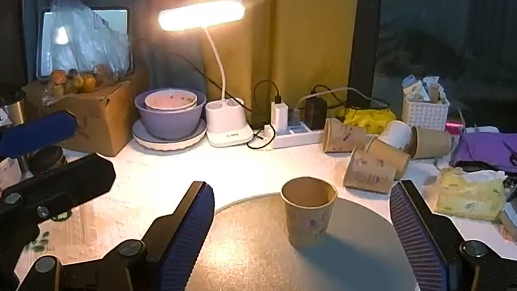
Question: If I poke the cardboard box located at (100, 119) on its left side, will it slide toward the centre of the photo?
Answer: yes

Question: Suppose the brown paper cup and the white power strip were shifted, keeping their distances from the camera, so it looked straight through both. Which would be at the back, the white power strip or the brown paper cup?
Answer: the white power strip

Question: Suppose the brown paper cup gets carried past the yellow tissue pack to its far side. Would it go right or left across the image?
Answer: right

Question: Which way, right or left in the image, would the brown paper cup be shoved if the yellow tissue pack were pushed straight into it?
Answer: left

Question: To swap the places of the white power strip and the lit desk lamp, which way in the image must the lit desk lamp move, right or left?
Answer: right

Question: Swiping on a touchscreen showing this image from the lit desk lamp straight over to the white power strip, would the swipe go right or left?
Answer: right

